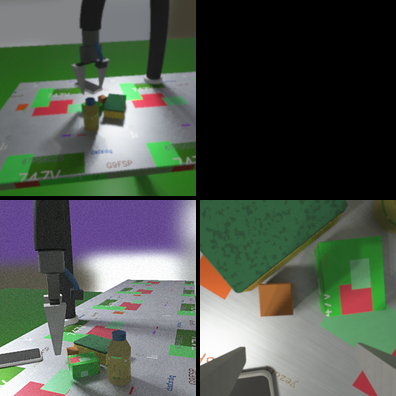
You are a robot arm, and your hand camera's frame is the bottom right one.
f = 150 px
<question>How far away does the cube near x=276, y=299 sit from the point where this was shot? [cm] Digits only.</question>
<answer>13.1</answer>
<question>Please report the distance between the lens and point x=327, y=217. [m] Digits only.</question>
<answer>0.117</answer>
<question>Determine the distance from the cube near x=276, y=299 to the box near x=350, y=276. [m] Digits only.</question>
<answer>0.066</answer>
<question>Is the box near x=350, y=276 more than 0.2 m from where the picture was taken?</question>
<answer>No.</answer>
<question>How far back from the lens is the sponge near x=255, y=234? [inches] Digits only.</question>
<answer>4.7</answer>
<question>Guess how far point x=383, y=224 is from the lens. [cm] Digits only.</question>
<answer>14.7</answer>
